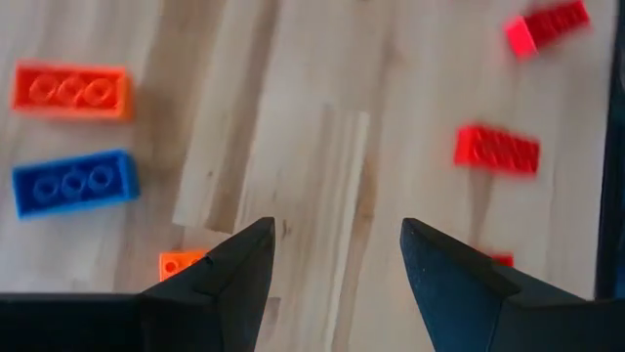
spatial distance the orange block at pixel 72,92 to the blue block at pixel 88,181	60 mm
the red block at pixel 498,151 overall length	65 mm
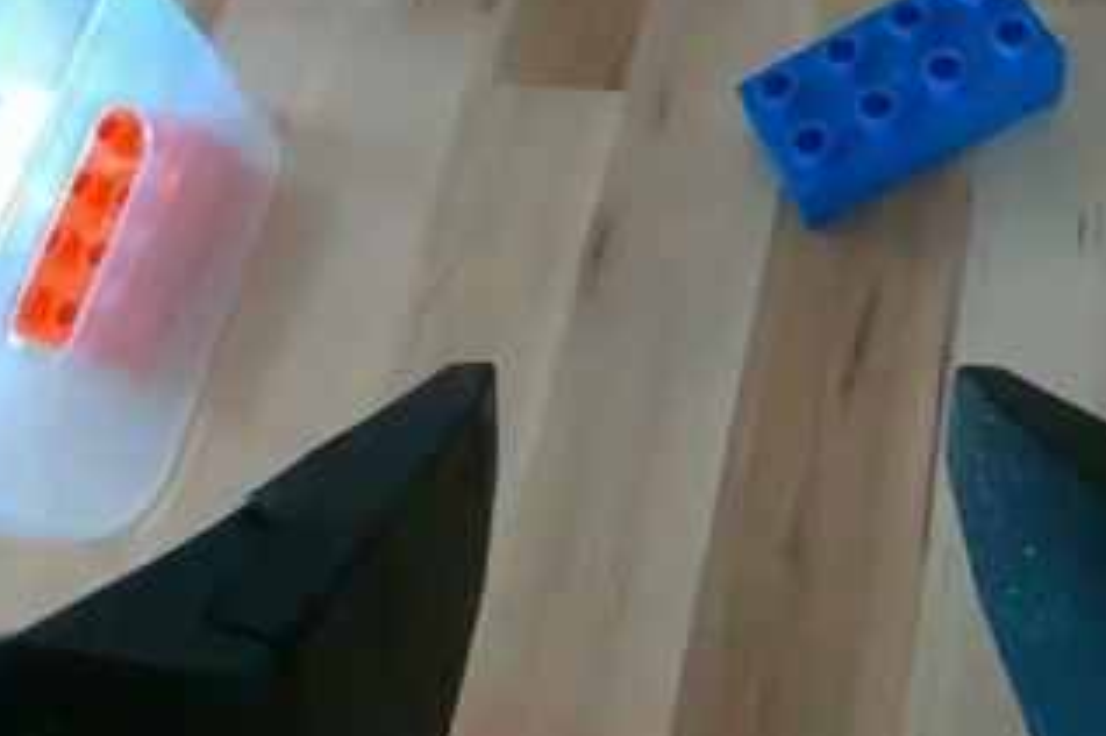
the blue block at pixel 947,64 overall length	63 mm
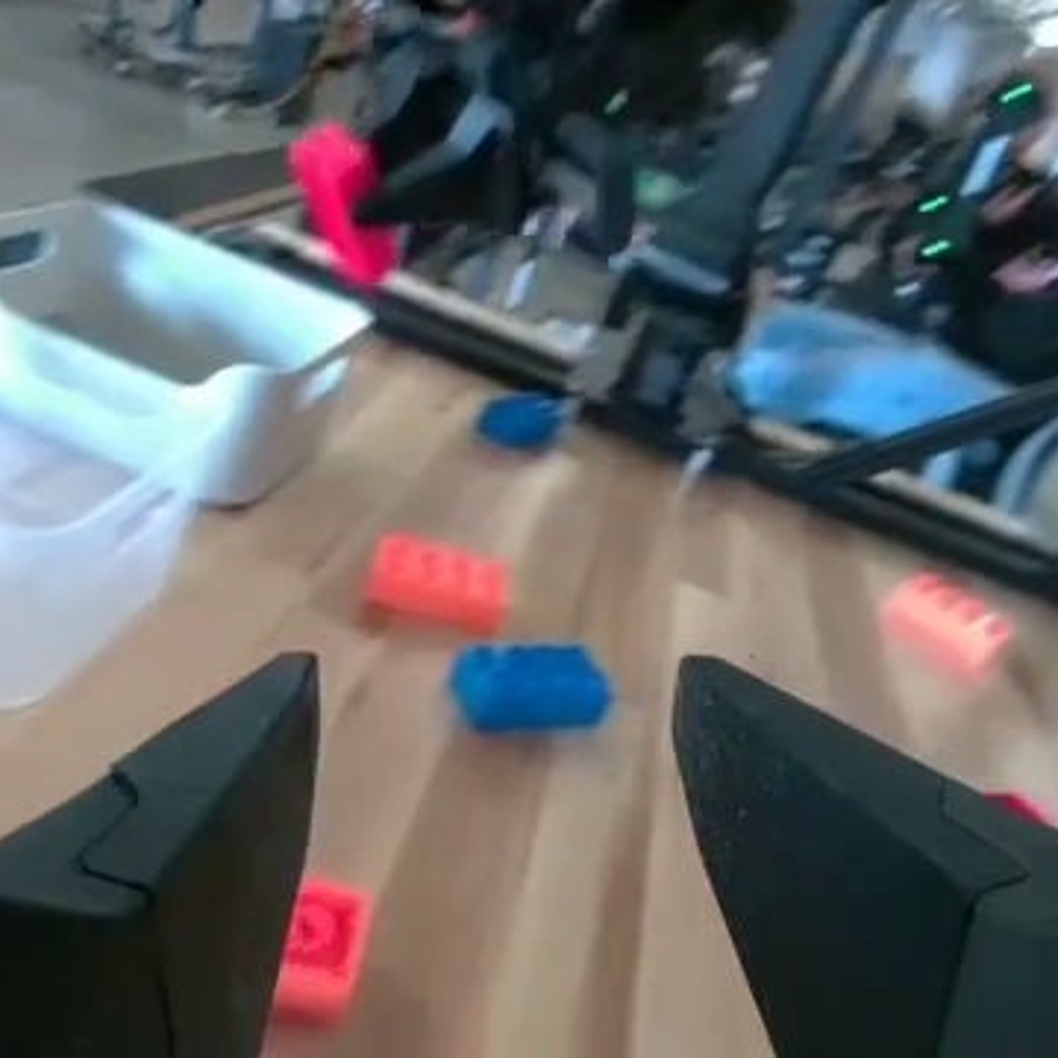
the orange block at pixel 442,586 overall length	67 mm
